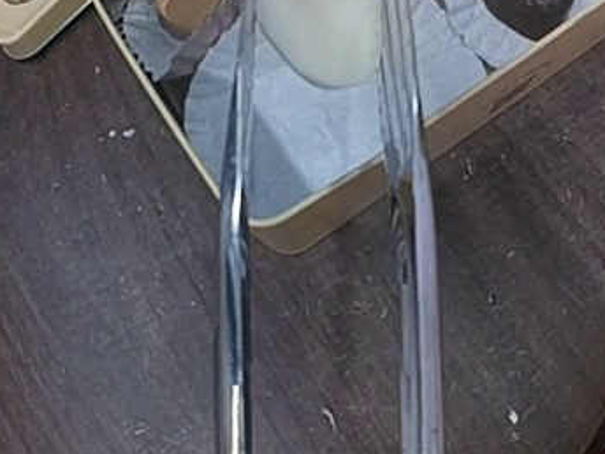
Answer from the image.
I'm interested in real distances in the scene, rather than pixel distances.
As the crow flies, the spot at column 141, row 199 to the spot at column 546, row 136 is 14.6 centimeters.
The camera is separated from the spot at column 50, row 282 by 21.0 centimeters.
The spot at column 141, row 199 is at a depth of 21.0 centimeters.
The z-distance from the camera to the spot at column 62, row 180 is 21.6 centimeters.
